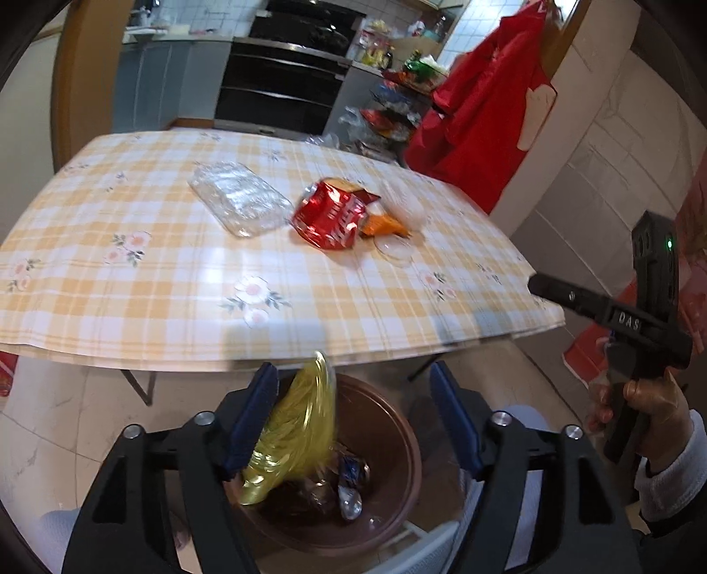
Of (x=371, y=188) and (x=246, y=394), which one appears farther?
(x=371, y=188)

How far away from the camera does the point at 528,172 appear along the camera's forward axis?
2.875 ft

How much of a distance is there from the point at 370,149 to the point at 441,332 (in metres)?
1.547

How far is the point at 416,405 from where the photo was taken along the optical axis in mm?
829

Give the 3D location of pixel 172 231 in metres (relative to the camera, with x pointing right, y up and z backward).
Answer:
(-0.232, 0.080, -0.292)

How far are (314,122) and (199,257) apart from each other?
206.0cm

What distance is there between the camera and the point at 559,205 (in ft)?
2.939

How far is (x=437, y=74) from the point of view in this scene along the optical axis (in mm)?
1118

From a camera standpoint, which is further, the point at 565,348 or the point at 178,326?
the point at 565,348

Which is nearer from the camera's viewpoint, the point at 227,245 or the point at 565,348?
the point at 227,245

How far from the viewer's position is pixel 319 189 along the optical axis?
37.1cm

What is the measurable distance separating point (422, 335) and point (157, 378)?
68.5 cm

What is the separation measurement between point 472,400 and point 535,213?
1.276m

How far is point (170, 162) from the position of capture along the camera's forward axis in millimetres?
389

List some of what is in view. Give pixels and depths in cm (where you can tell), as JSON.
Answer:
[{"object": "brown bin", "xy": [398, 446], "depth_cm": 36.6}, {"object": "yellow plastic wrapper", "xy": [292, 437]}]

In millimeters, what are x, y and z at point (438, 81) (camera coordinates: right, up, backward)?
(504, 1235, -1173)

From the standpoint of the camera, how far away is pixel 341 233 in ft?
1.181

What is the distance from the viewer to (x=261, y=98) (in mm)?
1601
